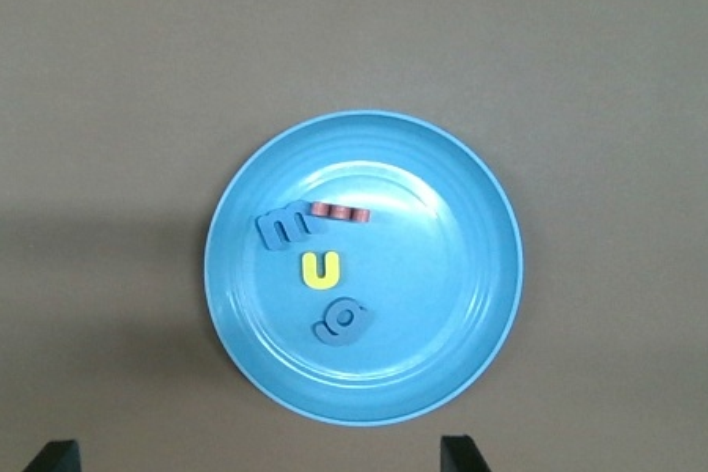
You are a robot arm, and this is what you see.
Looking down the gripper's axis, the fingertips are behind the blue plate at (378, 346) by 22.8 cm.
The left-right offset of the blue plate with respect to the end effector is 6.3 cm right.
